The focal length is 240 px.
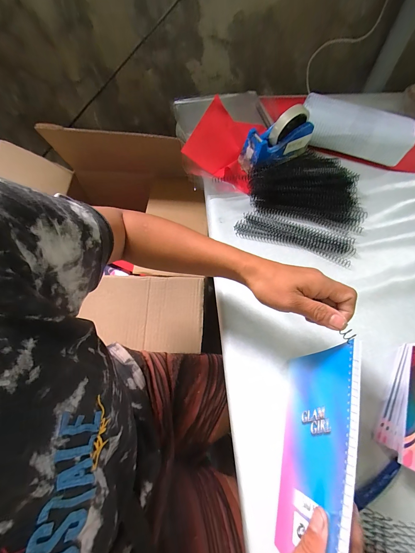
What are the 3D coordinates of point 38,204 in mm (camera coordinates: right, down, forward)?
(-139, -60, 203)

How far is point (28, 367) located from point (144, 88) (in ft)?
2.82

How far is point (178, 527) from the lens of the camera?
0.36 meters

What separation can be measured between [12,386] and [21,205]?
0.13m

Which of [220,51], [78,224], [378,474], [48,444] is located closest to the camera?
[48,444]

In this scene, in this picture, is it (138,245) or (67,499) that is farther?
(138,245)

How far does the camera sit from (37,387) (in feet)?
0.62

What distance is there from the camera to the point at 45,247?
20.4 cm

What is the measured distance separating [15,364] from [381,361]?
17.38 inches

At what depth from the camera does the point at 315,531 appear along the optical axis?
0.643 feet

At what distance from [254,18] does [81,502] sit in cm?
100.0

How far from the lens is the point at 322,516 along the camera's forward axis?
20.0 centimetres

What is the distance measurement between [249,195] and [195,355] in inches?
14.10

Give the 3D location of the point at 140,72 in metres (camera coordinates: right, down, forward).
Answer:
(-0.192, -0.590, 0.689)

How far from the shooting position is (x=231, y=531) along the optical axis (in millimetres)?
394

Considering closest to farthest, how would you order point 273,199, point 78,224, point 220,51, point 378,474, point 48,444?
point 48,444 → point 78,224 → point 378,474 → point 273,199 → point 220,51

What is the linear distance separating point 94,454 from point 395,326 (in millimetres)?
447

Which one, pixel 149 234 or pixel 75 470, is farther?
pixel 149 234

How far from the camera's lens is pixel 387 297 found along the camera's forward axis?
1.342 ft

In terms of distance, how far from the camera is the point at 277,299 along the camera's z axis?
0.833 ft

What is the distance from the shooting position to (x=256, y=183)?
19.07 inches

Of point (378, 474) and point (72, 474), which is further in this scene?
point (378, 474)

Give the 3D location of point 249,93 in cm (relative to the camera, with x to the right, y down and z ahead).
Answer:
(13.0, -56.0, 72.0)
